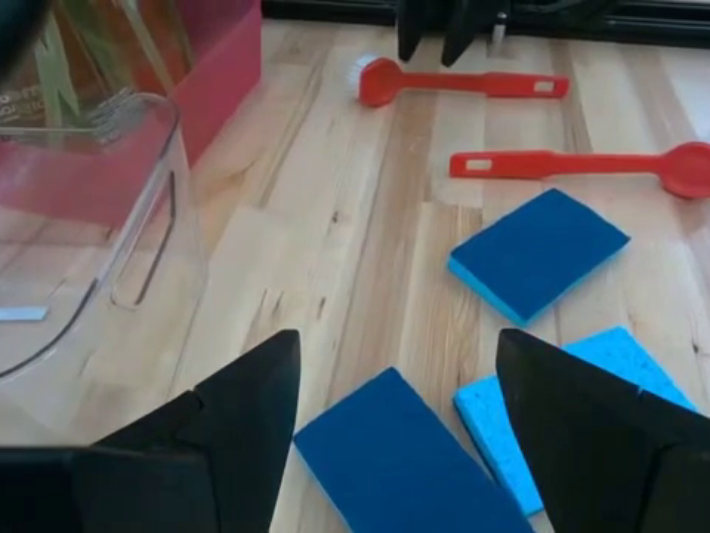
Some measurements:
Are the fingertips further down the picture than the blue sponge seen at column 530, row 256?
yes
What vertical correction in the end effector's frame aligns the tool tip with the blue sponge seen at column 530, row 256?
down by 3.7 cm
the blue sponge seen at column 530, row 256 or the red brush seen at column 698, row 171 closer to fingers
the blue sponge
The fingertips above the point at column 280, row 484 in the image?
yes
